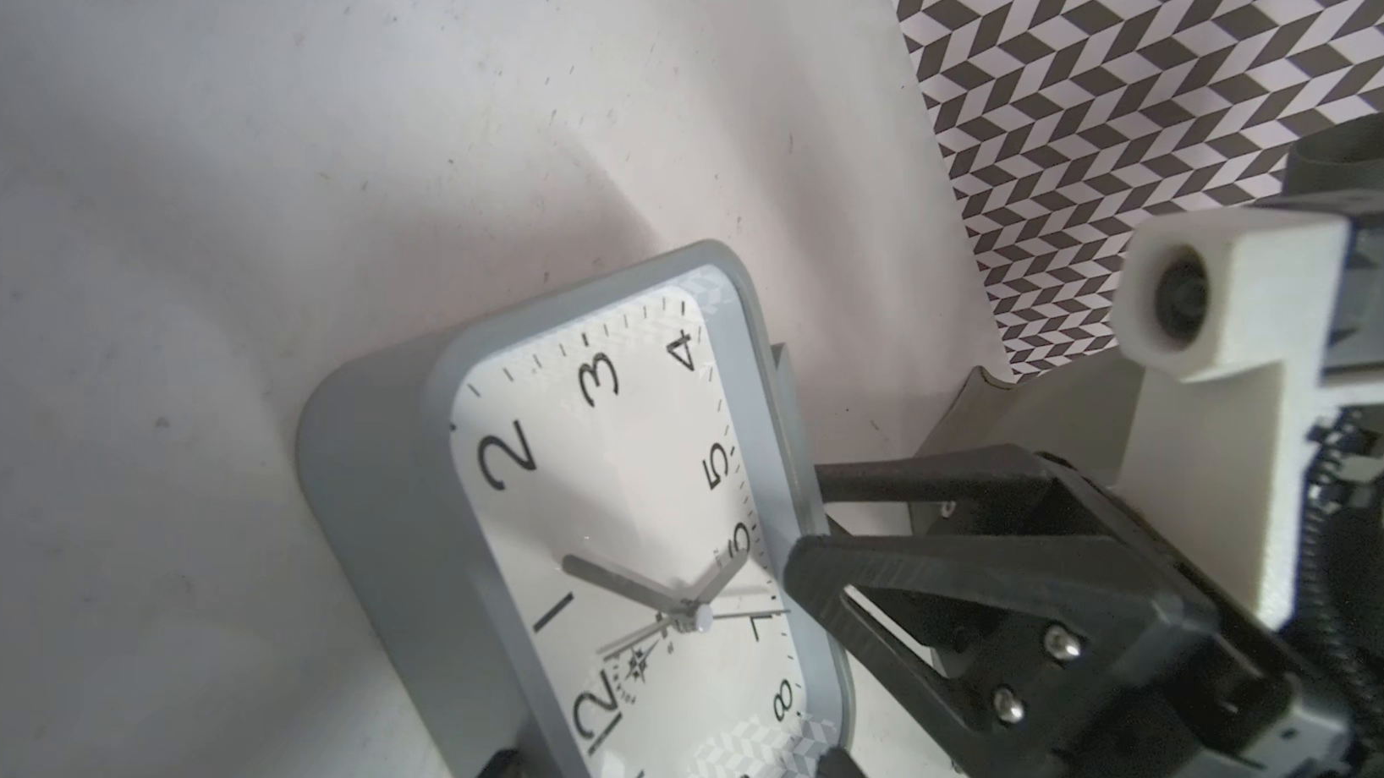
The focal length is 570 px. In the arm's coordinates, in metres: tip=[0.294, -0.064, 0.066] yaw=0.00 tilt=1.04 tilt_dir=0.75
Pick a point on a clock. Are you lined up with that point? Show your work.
Clock: at (556, 467)
Spot straight below the gripper: (590, 735)
Error right in the picture ≈ 0.002 m
Error up in the picture ≈ 0.045 m
Picture right, in the arm's axes = (cos(yaw), sin(yaw)) = (cos(0.00), sin(0.00)) = (1.000, 0.000)
Picture up, in the arm's axes = (-sin(yaw), cos(yaw)) = (0.000, 1.000)
Move = error right · picture right + error up · picture up = 0.002 · (1.000, 0.000) + 0.045 · (0.000, 1.000) = (0.002, 0.045) m
Goal = tip + move = (0.294, -0.064) + (0.002, 0.045) = (0.296, -0.019) m
Length of the move = √(0.002² + 0.045²) = 0.045 m
Lined up (within 0.02 m)? 0.045 ≥ 0.02, so no
